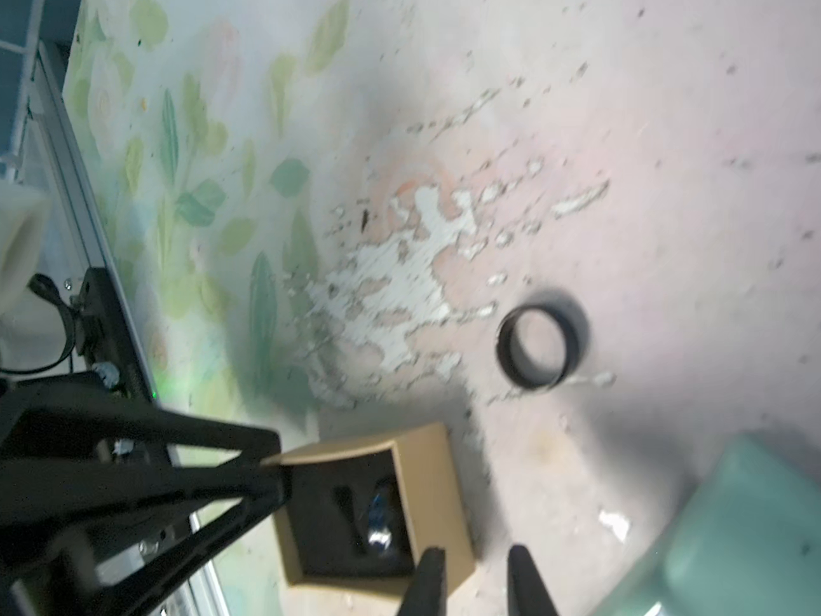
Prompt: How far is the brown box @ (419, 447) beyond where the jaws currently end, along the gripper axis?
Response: 4.1 cm.

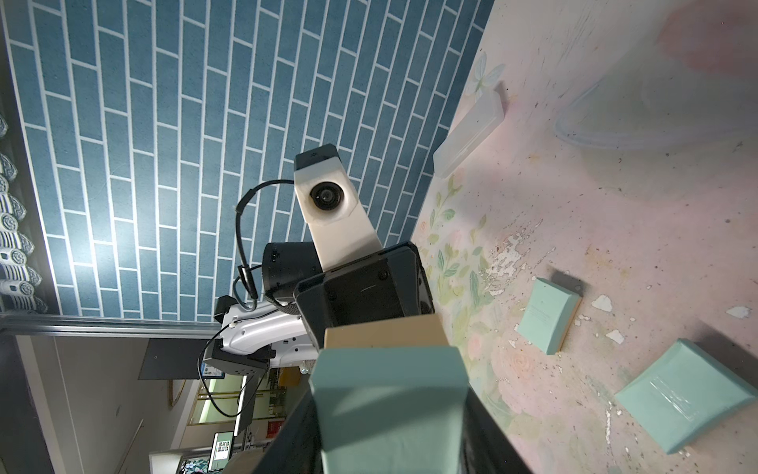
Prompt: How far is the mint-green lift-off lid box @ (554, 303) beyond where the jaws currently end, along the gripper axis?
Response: 21.1 cm.

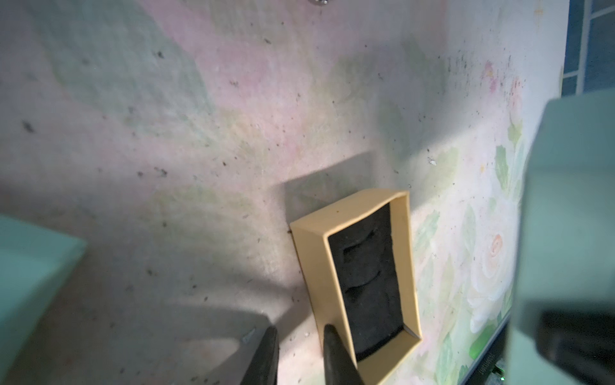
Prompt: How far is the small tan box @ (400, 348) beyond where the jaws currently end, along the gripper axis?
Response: 0.6 cm.

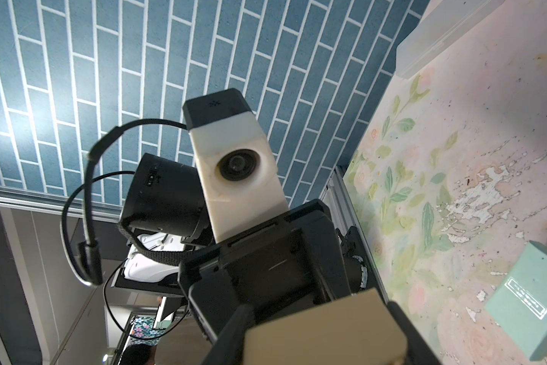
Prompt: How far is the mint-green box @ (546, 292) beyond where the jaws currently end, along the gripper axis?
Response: 8.6 cm.

